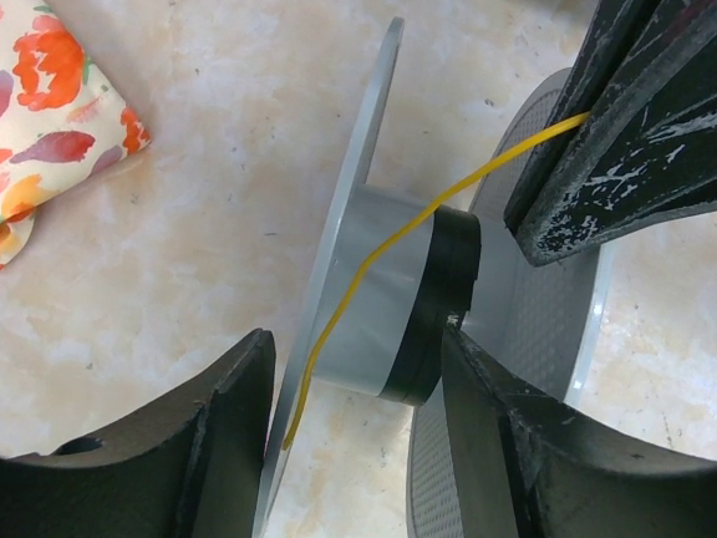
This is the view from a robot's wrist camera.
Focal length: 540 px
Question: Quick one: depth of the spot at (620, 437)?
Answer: 79 mm

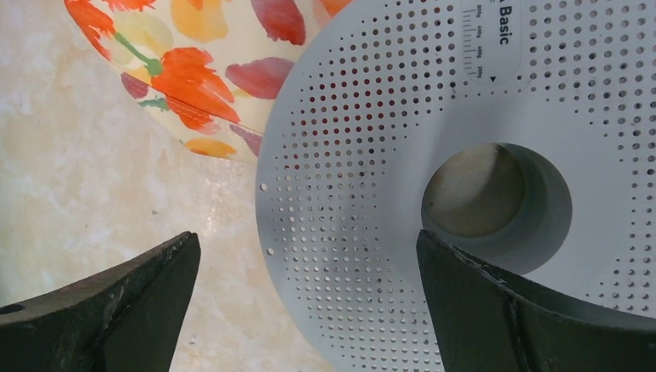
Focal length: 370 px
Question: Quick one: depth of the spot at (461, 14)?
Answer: 134 mm

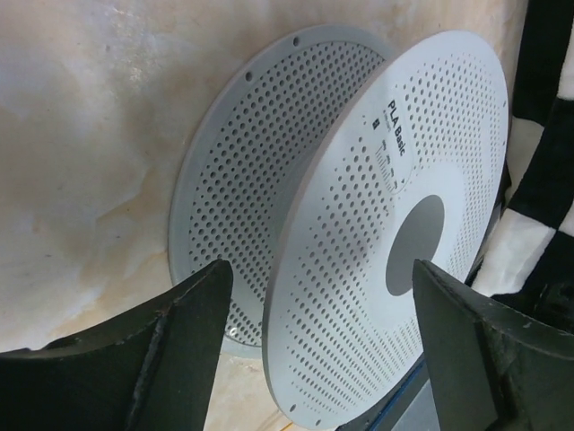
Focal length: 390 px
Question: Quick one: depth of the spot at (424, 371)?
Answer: 484 mm

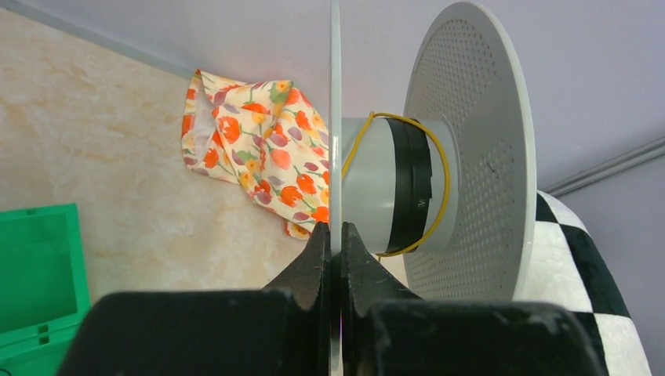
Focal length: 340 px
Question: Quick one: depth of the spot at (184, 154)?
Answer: 507 mm

